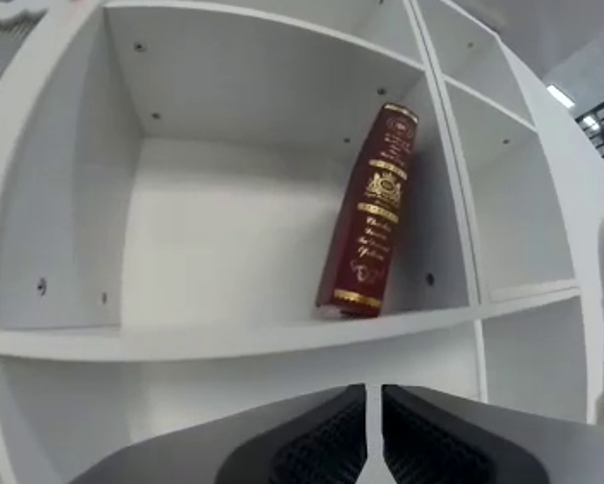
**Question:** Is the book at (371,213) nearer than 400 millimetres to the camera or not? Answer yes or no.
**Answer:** Yes.

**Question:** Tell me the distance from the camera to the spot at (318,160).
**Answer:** That's 495 millimetres.

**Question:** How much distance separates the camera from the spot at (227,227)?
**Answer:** About 432 millimetres.

